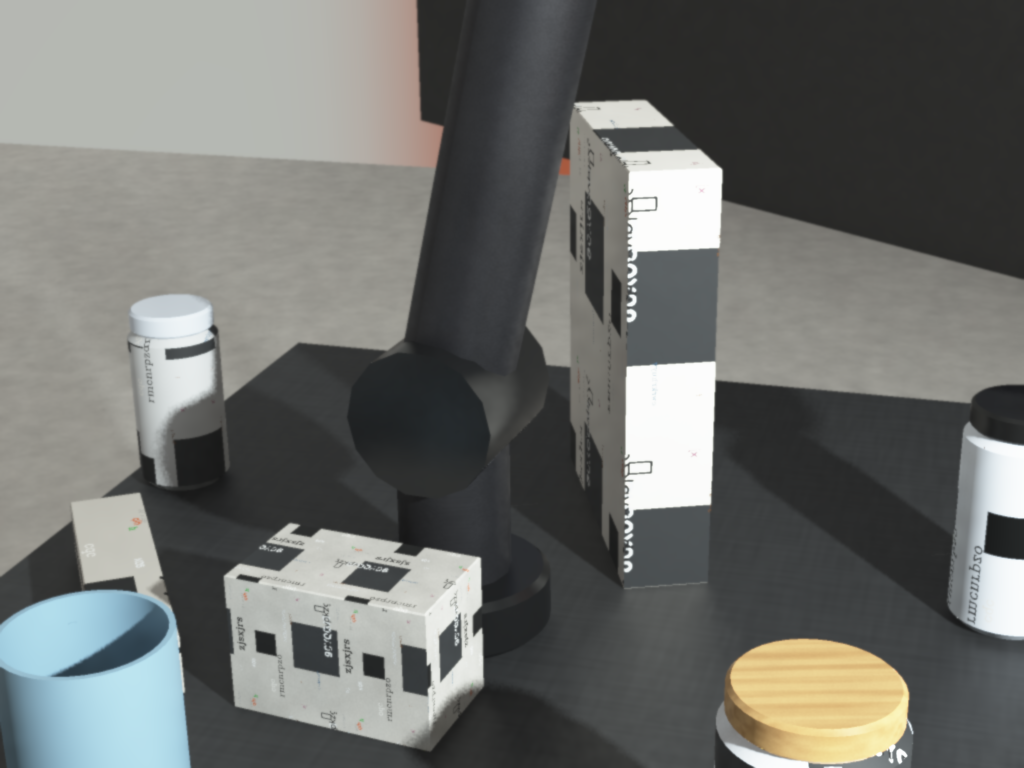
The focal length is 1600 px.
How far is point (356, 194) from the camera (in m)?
5.12
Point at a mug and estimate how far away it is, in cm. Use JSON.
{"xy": [96, 705], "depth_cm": 71.4}
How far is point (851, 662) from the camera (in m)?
0.63
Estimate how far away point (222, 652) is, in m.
0.91
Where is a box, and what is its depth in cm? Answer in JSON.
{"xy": [643, 337], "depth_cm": 91.9}
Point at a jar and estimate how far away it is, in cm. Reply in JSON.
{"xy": [178, 391], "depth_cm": 108.8}
